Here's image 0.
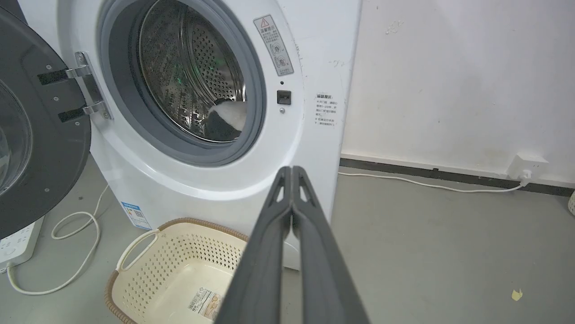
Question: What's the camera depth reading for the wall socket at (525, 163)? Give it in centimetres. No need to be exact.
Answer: 75 cm

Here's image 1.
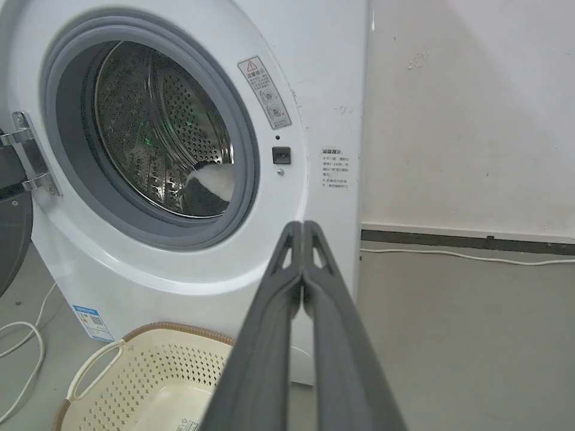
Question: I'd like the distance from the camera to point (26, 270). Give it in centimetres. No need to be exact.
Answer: 100 cm

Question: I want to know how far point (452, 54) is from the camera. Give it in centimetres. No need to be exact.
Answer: 68 cm

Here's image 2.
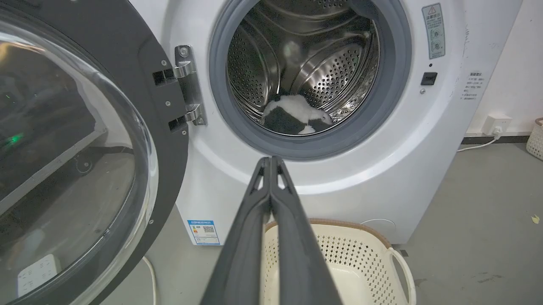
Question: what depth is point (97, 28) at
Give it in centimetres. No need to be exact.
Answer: 22 cm

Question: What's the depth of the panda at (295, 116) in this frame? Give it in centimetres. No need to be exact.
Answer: 58 cm

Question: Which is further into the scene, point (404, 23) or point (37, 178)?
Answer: point (404, 23)

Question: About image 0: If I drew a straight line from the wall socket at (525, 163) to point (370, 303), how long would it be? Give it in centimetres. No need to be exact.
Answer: 77 cm

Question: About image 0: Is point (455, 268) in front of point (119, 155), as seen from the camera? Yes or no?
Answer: no

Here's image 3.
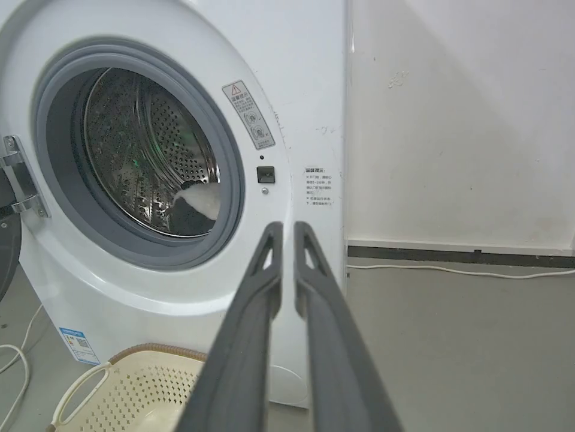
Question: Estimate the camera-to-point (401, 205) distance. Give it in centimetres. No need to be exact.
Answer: 89 cm

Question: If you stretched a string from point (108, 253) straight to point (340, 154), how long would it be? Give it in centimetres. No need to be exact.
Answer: 43 cm

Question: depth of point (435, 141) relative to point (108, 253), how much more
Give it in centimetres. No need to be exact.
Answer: 28 cm

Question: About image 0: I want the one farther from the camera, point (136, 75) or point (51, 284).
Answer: point (51, 284)

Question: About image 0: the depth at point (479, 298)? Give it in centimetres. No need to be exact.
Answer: 52 cm

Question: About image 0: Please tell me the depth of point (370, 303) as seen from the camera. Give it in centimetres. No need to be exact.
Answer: 53 cm

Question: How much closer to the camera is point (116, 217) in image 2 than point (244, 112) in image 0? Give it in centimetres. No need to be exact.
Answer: 33 cm

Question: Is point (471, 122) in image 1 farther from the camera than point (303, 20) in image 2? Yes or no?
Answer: yes

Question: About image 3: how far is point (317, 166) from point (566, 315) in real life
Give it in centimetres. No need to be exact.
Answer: 82 cm

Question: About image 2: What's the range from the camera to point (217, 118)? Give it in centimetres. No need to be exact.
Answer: 40 cm

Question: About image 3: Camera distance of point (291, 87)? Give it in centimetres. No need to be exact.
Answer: 30 cm

